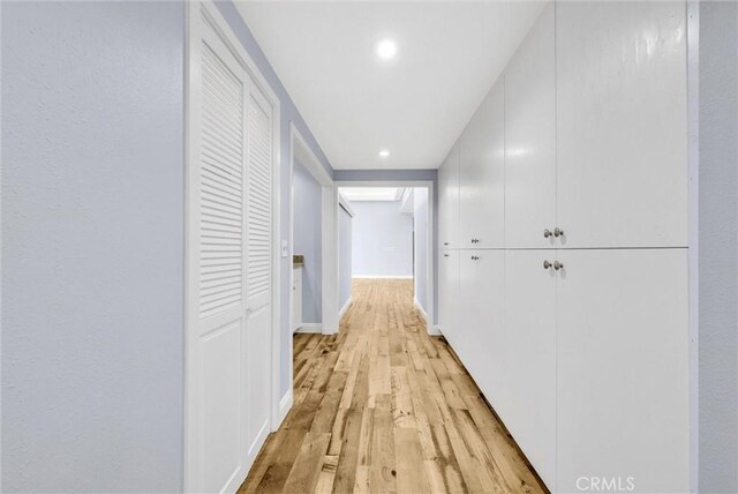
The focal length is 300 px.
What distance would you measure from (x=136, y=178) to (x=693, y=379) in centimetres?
153

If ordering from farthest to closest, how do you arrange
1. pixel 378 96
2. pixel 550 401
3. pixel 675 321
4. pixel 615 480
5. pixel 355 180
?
pixel 355 180 > pixel 378 96 > pixel 550 401 > pixel 615 480 > pixel 675 321

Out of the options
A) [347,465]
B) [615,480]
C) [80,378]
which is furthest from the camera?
[347,465]

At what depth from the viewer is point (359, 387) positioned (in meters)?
2.48

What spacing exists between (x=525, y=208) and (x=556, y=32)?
30.1 inches

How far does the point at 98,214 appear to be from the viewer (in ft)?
2.19

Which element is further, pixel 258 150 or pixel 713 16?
pixel 258 150

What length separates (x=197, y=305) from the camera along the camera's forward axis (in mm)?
1056

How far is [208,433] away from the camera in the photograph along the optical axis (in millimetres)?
1157

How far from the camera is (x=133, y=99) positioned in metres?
0.76

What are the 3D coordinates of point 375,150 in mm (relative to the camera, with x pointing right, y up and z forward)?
(73, 1102, 3389)

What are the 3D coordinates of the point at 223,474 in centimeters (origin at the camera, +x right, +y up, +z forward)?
(-63, -98, 127)

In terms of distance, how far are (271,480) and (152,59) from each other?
181 cm

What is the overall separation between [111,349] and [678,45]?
63.6 inches

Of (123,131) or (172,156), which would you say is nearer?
(123,131)

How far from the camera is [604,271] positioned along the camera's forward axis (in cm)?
101

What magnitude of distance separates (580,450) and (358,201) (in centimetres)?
1028

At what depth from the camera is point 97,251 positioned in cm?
67

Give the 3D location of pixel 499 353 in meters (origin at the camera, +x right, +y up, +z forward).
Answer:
(0.83, -0.68, 1.88)

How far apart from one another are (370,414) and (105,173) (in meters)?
2.01

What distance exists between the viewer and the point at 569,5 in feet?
3.86

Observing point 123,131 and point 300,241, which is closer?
point 123,131

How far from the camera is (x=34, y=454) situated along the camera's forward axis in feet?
1.77
